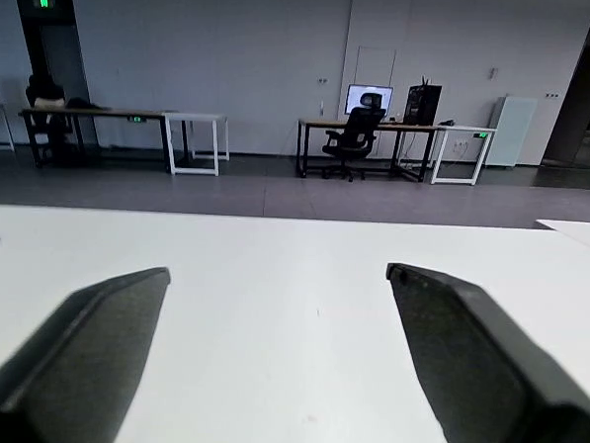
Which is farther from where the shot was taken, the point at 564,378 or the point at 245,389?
the point at 245,389

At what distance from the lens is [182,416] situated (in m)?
0.146

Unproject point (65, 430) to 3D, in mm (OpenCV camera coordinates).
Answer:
(-39, 35, 47)

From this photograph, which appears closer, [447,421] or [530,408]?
[530,408]

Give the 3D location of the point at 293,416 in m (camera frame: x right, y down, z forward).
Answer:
(-0.001, 0.102, 0.151)

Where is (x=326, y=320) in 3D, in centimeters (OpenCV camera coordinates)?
(2.3, 7.3, 21.7)

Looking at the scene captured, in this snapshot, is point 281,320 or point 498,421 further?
point 281,320

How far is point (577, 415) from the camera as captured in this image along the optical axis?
4.2cm

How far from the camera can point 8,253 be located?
27.5 centimetres

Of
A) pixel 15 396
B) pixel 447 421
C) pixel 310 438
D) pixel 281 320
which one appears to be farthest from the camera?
pixel 281 320

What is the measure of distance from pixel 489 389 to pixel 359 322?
0.557ft

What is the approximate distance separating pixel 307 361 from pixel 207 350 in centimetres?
6.4

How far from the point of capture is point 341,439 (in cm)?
14.1

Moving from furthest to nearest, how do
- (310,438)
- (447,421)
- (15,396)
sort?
(310,438), (447,421), (15,396)

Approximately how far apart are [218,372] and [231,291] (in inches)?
3.05

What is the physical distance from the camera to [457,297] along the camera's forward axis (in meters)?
0.066

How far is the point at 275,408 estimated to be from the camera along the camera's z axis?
153 millimetres

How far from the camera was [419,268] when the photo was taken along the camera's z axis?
8.7 centimetres

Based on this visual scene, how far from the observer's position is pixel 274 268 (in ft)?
0.903

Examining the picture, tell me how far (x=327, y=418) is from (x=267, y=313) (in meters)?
0.086

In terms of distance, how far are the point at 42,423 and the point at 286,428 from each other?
0.426 feet

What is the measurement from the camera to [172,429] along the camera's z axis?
13.9cm
